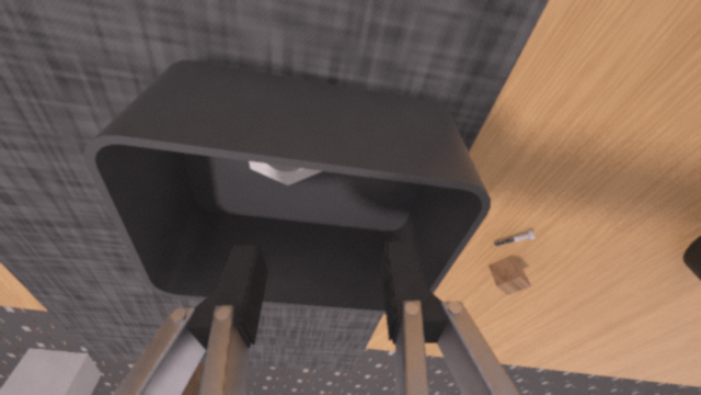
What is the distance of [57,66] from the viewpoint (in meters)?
0.156

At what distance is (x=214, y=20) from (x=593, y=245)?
30.9 centimetres

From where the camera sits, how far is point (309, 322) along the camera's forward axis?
0.346 m

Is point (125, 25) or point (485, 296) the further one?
point (485, 296)

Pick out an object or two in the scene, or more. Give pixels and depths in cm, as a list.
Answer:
- cube [509,275]: 25.9 cm
- bolt [516,238]: 24.5 cm

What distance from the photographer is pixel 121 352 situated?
0.400m

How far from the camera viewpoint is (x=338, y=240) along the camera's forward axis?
0.224 meters

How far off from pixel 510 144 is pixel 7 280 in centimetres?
43.4

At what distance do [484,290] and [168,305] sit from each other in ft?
1.033

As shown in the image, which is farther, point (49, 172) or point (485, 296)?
point (485, 296)

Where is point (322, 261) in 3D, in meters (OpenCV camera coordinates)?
(-0.018, 0.042, 0.208)

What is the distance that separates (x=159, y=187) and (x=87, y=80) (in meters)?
0.064

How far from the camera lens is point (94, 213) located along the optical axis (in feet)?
0.744

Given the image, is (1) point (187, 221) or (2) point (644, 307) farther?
(2) point (644, 307)

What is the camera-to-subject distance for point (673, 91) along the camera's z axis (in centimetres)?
16.9

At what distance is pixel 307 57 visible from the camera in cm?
15.4

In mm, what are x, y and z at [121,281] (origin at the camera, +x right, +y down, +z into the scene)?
(-209, 76, 288)

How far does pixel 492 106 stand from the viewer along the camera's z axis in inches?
6.79
